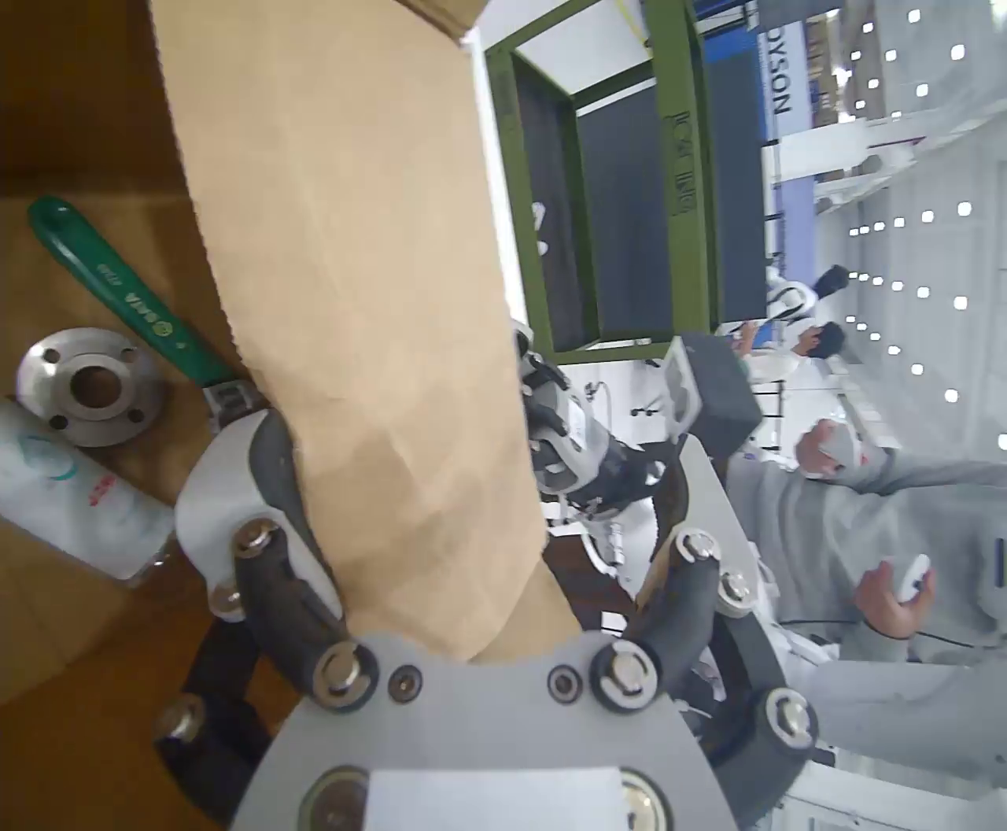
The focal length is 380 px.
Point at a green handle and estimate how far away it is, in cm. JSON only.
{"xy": [183, 350], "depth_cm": 19.9}
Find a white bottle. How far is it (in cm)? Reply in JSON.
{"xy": [96, 520], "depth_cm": 17.0}
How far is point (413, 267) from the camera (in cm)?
12.4
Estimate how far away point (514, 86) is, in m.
0.728
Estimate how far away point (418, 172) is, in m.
0.124
